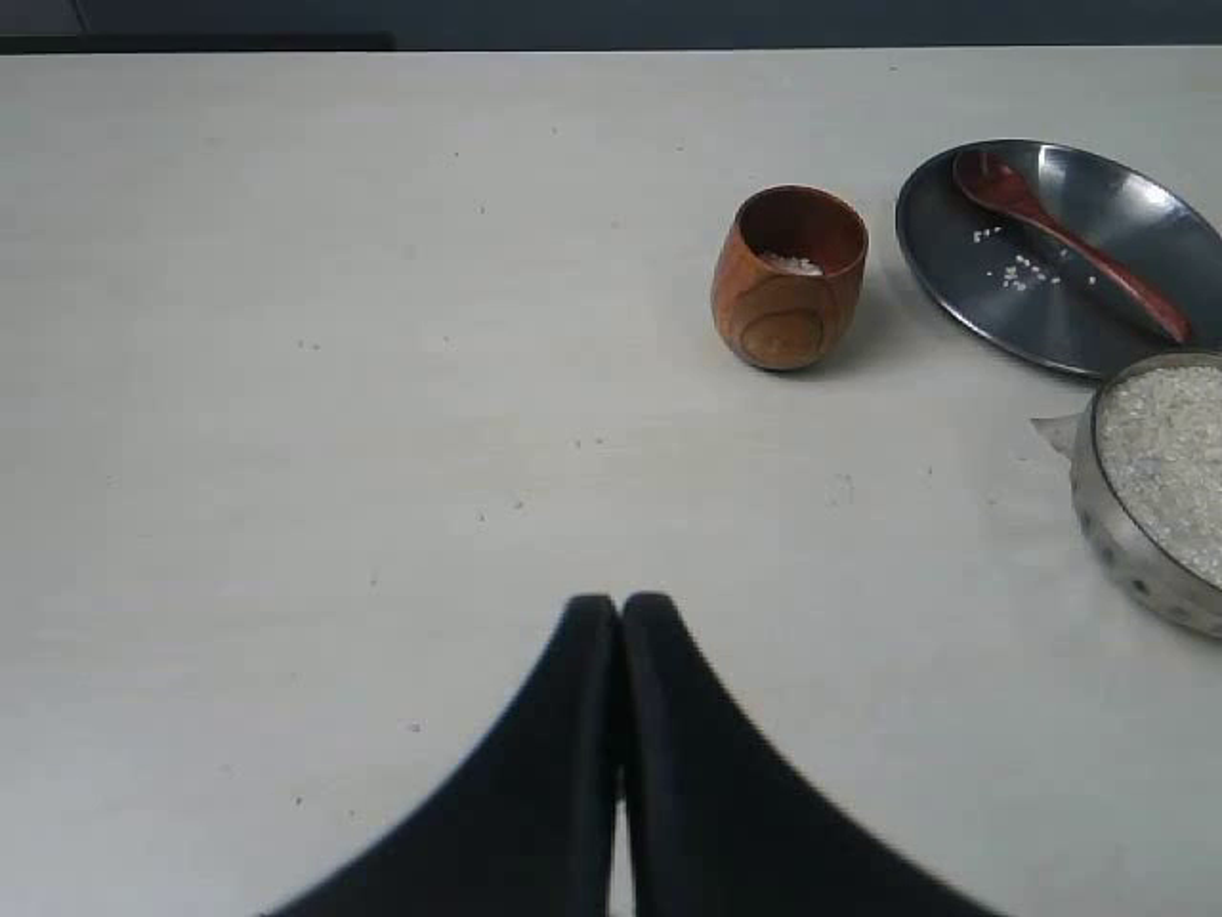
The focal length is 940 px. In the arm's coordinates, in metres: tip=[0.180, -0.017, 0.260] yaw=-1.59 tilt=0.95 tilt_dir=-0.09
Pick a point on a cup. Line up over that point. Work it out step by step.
Cup: pixel (783, 314)
Where the gripper would land: (536, 915)
Gap right in the image ≈ 0.106 m
Gap up in the image ≈ 0.255 m
Image right, in the arm's axes = (cos(yaw), sin(yaw)) = (cos(-1.59), sin(-1.59)) = (-0.019, -1.000)
Image up, in the arm's axes = (-sin(yaw), cos(yaw)) = (1.000, -0.019)
Move = gap right × image right + gap up × image up = 0.106 × (-0.019, -1.000) + 0.255 × (1.000, -0.019) = (0.253, -0.111) m
Target = tip + move = (0.180, -0.017) + (0.253, -0.111) = (0.433, -0.128) m
Distance to move = √(0.253² + (-0.111)²) = 0.276 m
Already lined up (within 0.02 m)? 0.276 ≥ 0.02, so no
